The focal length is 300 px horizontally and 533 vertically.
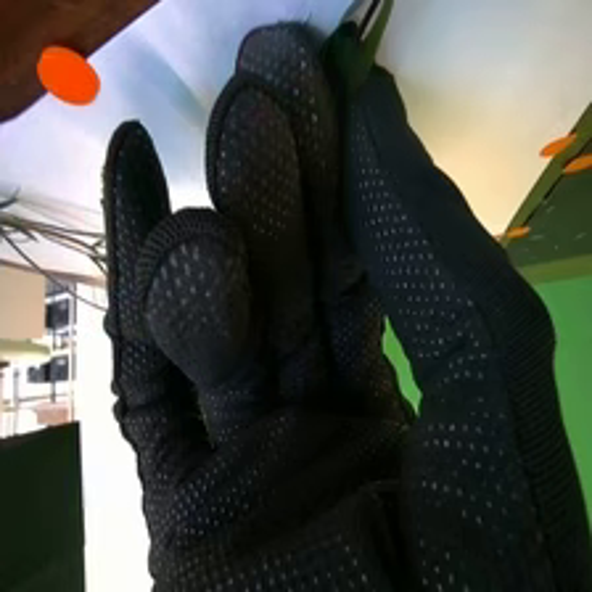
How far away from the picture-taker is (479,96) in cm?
12.1

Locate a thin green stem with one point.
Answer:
(360,51)

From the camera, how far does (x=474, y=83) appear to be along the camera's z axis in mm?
115
